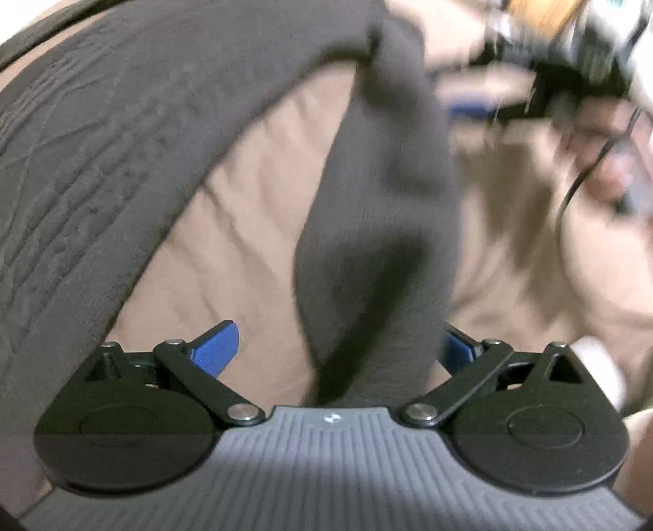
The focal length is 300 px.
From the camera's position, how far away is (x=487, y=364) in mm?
81

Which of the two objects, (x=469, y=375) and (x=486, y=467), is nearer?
(x=486, y=467)

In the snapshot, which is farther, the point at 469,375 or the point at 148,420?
the point at 469,375

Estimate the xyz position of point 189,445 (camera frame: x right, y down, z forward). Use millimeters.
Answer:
(-29, 36, 49)

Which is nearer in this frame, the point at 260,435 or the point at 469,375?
the point at 260,435

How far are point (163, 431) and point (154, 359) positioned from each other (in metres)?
0.042

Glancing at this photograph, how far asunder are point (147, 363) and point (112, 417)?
35 millimetres

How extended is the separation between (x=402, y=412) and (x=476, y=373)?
29 millimetres

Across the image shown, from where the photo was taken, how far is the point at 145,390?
62mm

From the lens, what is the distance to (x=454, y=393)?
0.069 m

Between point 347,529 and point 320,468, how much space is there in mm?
14

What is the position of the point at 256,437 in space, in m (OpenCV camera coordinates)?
(-0.016, 0.035, 0.055)

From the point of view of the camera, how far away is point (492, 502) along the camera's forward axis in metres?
0.035

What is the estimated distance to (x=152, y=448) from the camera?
0.148ft

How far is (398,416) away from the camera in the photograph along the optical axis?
2.48 inches

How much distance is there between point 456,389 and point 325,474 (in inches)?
1.65

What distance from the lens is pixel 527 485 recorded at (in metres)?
0.036

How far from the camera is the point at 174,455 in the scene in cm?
4.5

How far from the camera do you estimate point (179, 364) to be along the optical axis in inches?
3.21

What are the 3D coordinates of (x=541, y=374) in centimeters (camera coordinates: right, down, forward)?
(6.1, 3.2, 7.1)
